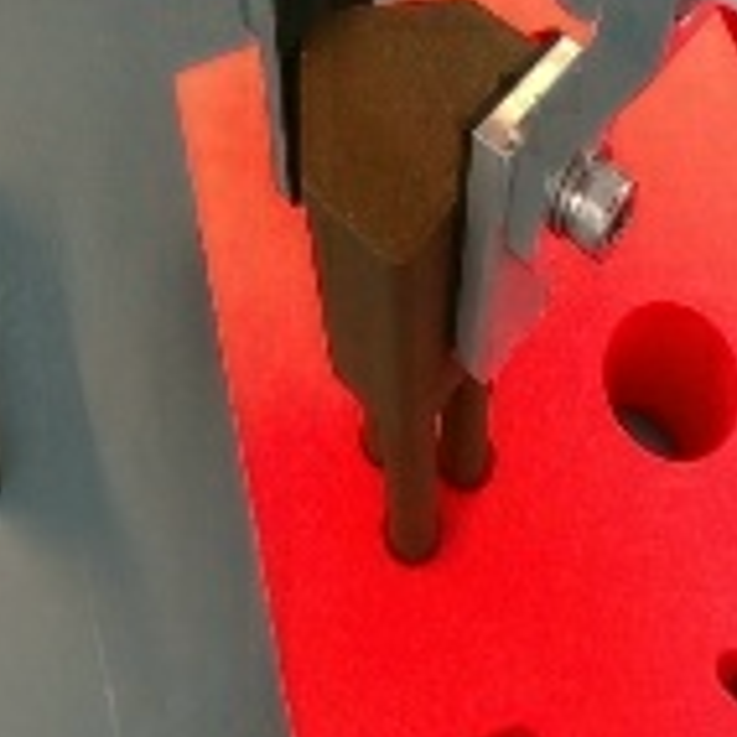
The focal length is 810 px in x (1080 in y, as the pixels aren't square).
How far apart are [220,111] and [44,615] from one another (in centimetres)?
12.9

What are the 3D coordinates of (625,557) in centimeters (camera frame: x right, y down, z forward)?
(6.2, 3.4, 19.4)

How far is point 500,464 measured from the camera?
0.205m

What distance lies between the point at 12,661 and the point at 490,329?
0.185 metres

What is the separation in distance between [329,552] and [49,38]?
0.227 meters

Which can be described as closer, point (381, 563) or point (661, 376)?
point (381, 563)

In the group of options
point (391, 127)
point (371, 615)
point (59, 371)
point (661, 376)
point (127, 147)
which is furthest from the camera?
point (127, 147)

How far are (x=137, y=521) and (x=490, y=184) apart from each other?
177 millimetres

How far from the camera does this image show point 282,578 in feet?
0.643

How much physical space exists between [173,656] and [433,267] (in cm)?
15.7

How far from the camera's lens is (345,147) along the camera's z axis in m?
0.127

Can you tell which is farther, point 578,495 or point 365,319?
point 578,495

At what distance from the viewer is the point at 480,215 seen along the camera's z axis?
0.396 feet

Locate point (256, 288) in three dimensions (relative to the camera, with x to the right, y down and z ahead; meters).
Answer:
(-0.031, -0.017, 0.227)

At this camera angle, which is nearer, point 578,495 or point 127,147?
point 578,495

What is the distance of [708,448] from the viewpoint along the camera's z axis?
22.8 centimetres

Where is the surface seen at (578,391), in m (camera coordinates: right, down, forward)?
(0.054, 0.005, 0.210)

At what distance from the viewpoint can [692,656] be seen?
0.185 m

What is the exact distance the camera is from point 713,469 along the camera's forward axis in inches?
7.91

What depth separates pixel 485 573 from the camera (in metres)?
0.195

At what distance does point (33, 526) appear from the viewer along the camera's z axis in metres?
0.259

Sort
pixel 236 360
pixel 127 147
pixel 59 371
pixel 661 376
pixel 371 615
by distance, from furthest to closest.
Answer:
pixel 127 147 > pixel 59 371 > pixel 661 376 > pixel 236 360 > pixel 371 615

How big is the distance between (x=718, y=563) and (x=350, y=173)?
0.407ft
